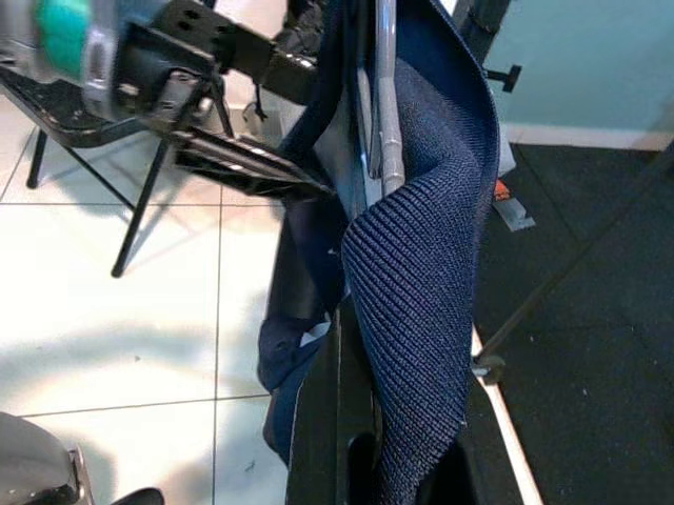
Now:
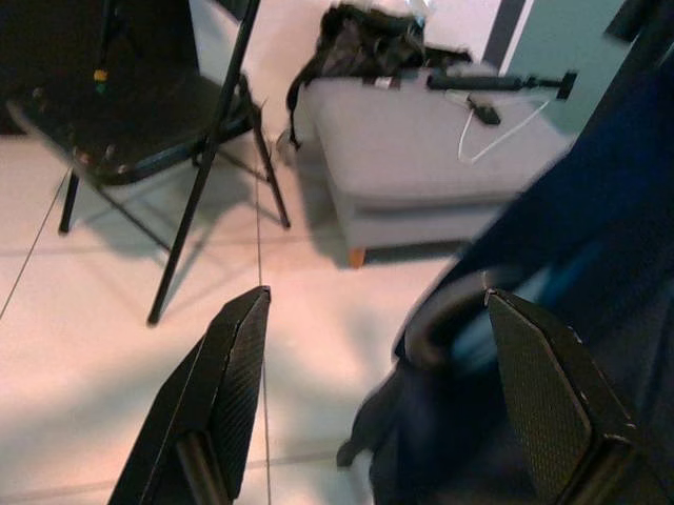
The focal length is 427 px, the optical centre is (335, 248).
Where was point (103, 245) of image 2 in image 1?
[71, 200]
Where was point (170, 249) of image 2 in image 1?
[134, 208]
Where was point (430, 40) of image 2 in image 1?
hidden
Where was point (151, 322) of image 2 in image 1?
[115, 273]
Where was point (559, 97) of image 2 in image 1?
[505, 89]
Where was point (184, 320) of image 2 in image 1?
[148, 273]
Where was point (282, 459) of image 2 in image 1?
[231, 398]
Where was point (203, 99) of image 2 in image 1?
hidden
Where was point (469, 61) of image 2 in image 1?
hidden
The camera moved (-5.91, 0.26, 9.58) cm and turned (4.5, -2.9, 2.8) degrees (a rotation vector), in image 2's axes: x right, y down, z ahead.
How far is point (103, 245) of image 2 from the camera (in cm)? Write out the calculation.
In image 1: (71, 200)
Lens distortion: small
Corrected for the turn = (71, 200) rotated by (-4.5, 2.9, -2.8) degrees = (100, 247)
Shift in x = 100 - 103 = -3 px, too small to triangulate
Depth by eye ~ 101.3 cm
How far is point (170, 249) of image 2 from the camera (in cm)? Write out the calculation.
In image 1: (134, 208)
Lens distortion: small
Corrected for the turn = (134, 208) rotated by (-4.5, 2.9, -2.8) degrees = (160, 251)
Shift in x = 160 - 170 = -10 px
Pixels from centre = 160 - 335 = -175 px
Depth = (focal length * move right - pixels from centre * move ahead) / shift = (427 * (-5.91) - (-175) * 9.58) / (-10) = (-2523.57 - (-1676.5)) / (-10) = -847.07 / (-10) = 84.7 cm
